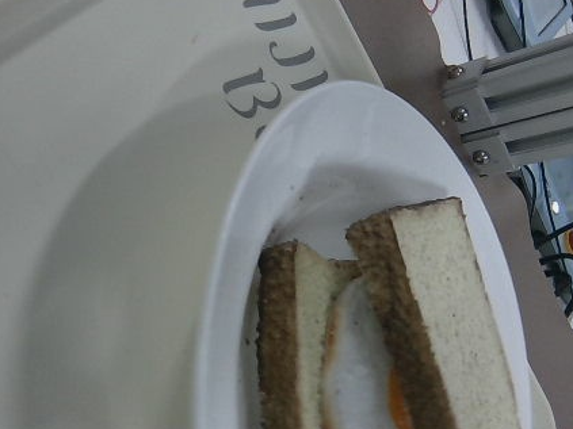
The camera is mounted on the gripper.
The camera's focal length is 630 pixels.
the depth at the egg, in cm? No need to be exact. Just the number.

21

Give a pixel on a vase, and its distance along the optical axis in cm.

not found

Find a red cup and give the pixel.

red cup not visible

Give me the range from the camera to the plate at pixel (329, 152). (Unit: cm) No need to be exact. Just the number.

24

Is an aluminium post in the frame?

yes

